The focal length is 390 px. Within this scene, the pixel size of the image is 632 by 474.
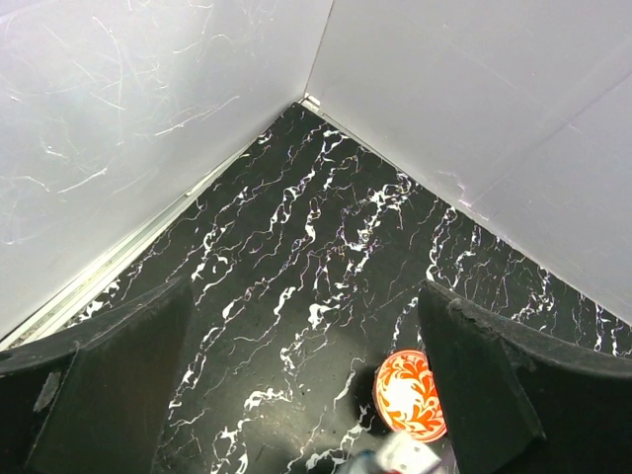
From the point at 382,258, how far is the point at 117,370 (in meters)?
0.590

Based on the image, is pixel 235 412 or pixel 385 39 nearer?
pixel 235 412

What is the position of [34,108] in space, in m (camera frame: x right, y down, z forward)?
(-0.225, -0.108, 0.313)

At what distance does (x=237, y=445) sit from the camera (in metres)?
0.474

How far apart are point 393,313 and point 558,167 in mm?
355

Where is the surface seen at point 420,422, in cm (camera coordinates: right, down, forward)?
(15.0, 24.6, 51.9)

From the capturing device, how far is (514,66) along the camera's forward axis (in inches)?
21.84

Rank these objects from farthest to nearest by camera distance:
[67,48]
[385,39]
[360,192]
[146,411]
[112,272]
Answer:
[360,192], [385,39], [112,272], [67,48], [146,411]

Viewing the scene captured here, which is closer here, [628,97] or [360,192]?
[628,97]

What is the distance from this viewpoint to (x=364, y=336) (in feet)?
1.914

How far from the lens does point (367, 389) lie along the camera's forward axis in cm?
54.8

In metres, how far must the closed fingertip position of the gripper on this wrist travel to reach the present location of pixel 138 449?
0.074

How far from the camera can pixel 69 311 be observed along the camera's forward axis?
1.618 feet

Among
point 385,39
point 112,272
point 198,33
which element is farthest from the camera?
point 385,39

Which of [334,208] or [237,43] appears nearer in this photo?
[237,43]

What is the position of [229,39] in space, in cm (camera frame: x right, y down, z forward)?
(-9.7, -24.4, 47.0)

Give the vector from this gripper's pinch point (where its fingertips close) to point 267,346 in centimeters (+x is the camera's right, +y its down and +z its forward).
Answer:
(-5.6, 12.9, 38.9)

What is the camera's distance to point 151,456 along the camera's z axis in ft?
0.365

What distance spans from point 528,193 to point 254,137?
1.621 ft

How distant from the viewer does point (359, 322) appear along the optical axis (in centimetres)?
59.1

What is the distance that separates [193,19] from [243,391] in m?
0.441

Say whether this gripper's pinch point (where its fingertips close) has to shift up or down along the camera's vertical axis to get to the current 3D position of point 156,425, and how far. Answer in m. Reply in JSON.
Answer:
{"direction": "down", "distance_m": 0.037}

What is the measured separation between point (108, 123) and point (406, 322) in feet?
1.607

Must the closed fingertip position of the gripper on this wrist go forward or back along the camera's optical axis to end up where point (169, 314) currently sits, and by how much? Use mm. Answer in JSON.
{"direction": "back", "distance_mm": 25}

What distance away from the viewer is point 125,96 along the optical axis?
39.1cm

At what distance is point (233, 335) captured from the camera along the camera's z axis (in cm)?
53.3

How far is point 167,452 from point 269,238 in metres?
0.319
